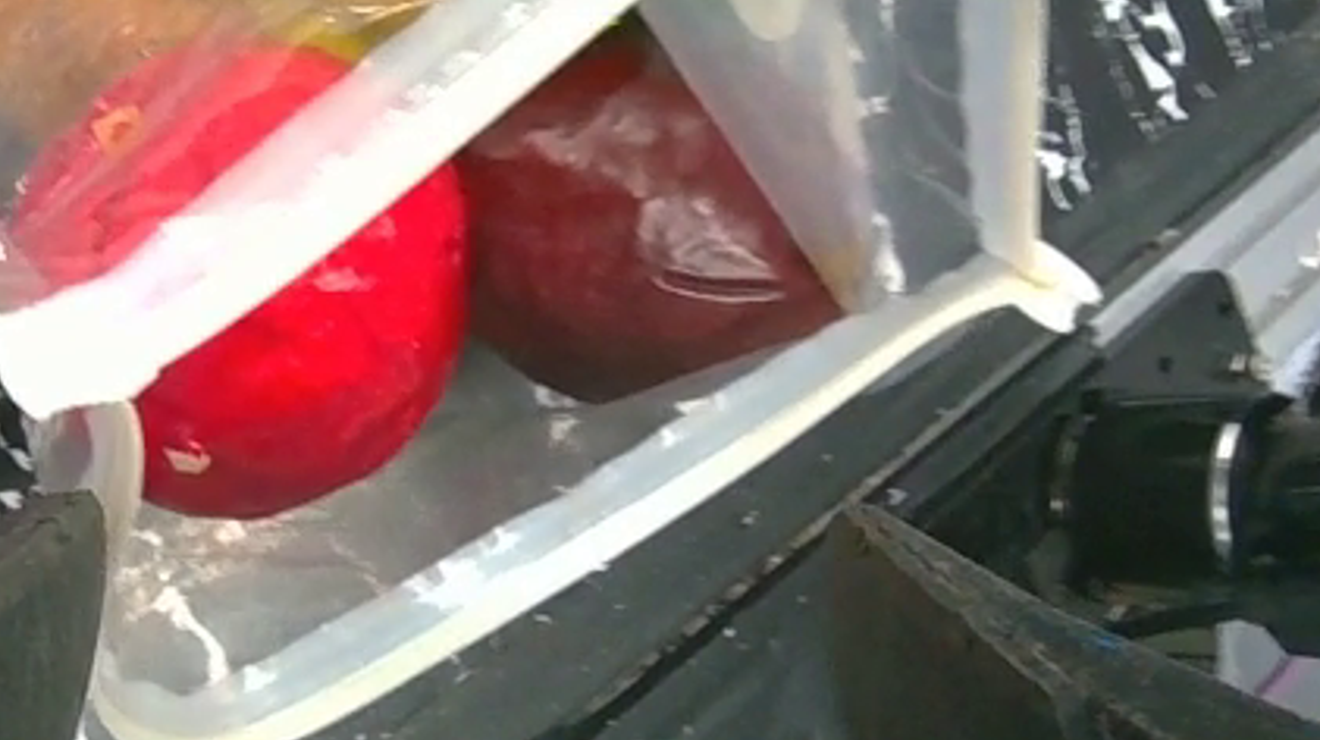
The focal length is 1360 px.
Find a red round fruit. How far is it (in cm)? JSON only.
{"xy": [644, 274], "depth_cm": 23.3}
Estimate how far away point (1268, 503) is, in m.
0.343
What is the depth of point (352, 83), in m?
0.135
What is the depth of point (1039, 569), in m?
0.413
